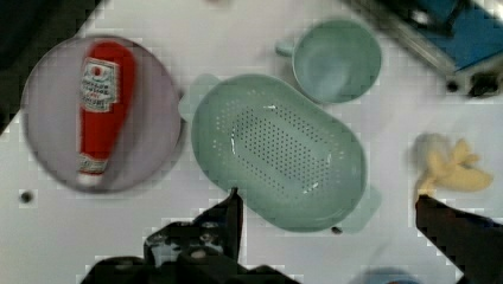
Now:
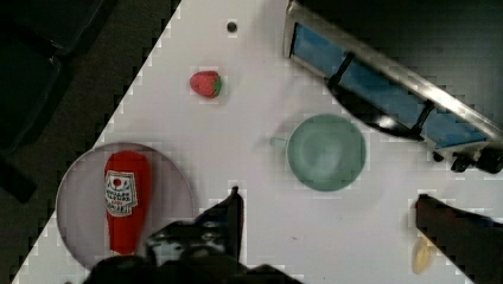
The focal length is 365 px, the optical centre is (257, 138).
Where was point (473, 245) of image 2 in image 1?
on the gripper
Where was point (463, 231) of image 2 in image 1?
on the gripper
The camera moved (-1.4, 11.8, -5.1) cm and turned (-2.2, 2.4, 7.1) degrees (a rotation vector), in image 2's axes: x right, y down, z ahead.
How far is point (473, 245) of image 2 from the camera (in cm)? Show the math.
In image 1: it moves with the camera, so can't triangulate
Depth ≈ 12.8 cm
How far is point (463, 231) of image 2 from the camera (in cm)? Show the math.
In image 1: it moves with the camera, so can't triangulate
Depth ≈ 13.5 cm
